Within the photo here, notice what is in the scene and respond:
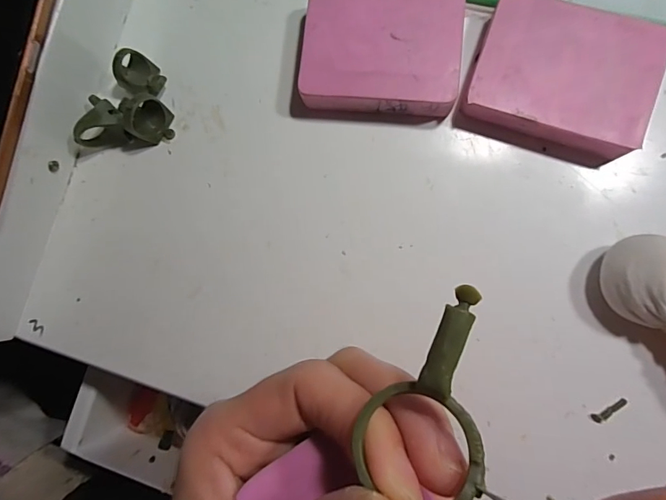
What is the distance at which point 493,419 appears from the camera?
0.708 ft

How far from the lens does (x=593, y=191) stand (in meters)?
0.218

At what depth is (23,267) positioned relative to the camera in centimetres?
24.0

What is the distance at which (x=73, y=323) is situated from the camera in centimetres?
24.7

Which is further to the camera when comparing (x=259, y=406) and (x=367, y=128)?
(x=367, y=128)

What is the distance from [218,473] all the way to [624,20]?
0.270 metres

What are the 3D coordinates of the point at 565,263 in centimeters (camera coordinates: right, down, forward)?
(12.2, 0.6, 21.7)

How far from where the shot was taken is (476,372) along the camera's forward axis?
8.56 inches

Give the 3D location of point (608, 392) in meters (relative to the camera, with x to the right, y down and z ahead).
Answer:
(0.138, 0.071, 0.212)

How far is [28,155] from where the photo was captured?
21.7 centimetres

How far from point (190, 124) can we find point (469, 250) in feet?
0.587

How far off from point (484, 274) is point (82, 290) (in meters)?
0.234

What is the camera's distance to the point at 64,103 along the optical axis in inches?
9.04

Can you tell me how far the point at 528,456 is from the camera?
0.212 meters

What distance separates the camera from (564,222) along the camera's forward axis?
0.219 meters

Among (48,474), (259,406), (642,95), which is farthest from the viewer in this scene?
(48,474)

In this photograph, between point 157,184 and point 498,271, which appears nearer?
point 498,271

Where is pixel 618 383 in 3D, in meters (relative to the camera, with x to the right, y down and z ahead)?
(0.143, 0.066, 0.211)

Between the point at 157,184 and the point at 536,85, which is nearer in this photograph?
the point at 536,85

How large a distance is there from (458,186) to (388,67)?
0.075 m

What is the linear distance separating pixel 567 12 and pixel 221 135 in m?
0.202

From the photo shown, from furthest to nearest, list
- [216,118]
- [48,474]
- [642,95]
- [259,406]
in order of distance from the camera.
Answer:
[48,474]
[216,118]
[642,95]
[259,406]

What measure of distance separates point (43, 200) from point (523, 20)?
285mm
